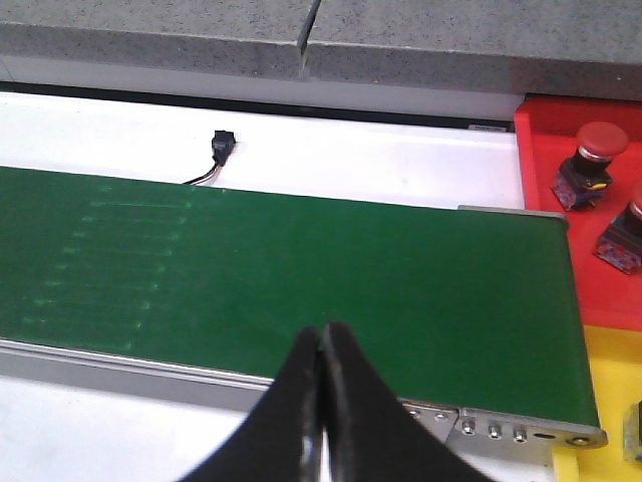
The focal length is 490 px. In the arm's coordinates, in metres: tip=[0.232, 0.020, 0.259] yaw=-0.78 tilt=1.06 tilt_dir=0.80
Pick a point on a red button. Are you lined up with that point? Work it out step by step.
Red button: at (603, 140)
Spot straight below the gripper: below the picture
Offset right in the picture ≈ 0.218 m
Offset up in the picture ≈ 0.258 m
Picture right, in the arm's axes = (cos(yaw), sin(yaw)) = (cos(-0.78), sin(-0.78)) = (0.711, -0.703)
Picture up, in the arm's axes = (-sin(yaw), cos(yaw)) = (0.703, 0.711)
Move = offset right * picture right + offset up * picture up = 0.218 * (0.711, -0.703) + 0.258 * (0.703, 0.711) = (0.336, 0.030) m
New position = tip + move = (0.232, 0.020) + (0.336, 0.030) = (0.568, 0.050) m
Distance to move = sqrt(0.336^2 + 0.030^2) = 0.337 m
Lined up (within 0.02 m)? 0.337 >= 0.02, so no
